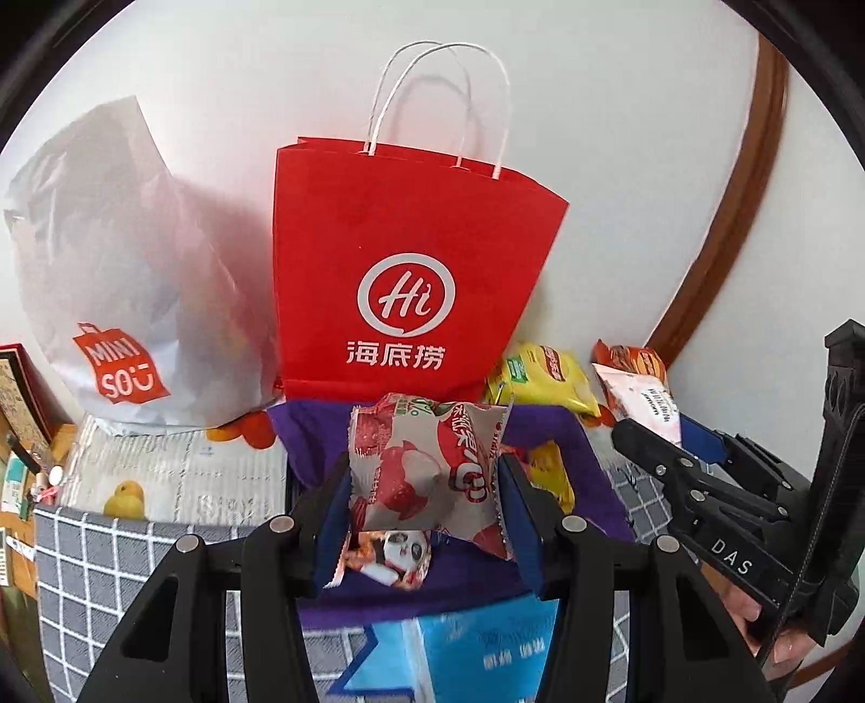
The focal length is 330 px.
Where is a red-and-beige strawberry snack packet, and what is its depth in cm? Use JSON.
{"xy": [421, 459], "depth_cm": 10.3}
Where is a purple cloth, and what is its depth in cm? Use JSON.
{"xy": [464, 577], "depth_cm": 25.3}
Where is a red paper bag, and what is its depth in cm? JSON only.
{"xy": [410, 262], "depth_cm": 25.7}
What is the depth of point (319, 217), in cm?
21.3
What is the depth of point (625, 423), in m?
0.149
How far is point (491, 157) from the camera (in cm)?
30.3
